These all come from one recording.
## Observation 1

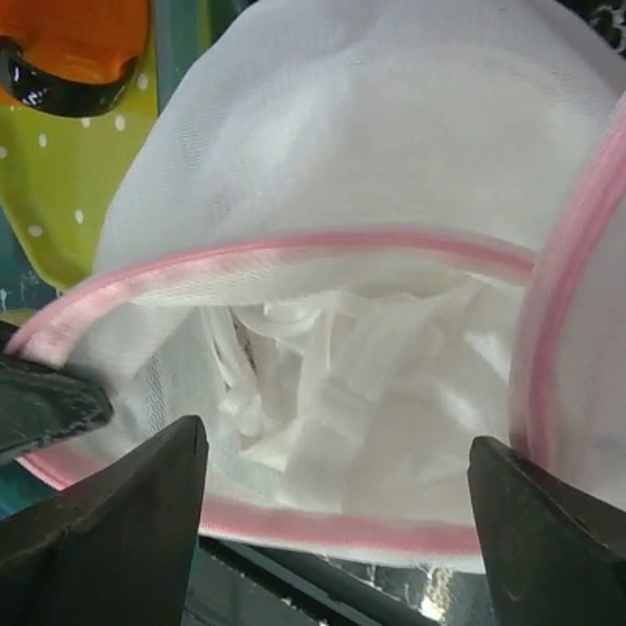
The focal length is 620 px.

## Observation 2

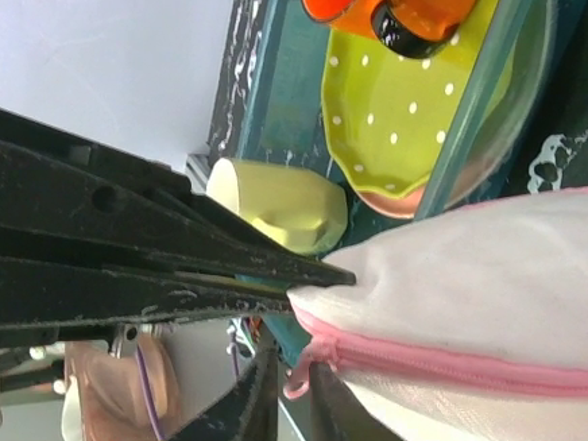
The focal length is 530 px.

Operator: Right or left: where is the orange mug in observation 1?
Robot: Left
